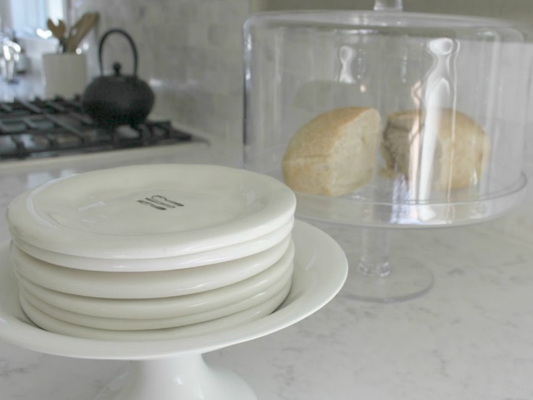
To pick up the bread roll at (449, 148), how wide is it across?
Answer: About 11.2 cm.
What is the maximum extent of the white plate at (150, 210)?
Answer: About 22.2 cm.
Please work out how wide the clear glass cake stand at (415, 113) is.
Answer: About 29.2 cm.
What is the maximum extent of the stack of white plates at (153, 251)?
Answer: About 20.6 cm.
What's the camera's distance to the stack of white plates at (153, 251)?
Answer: About 64.9 cm.
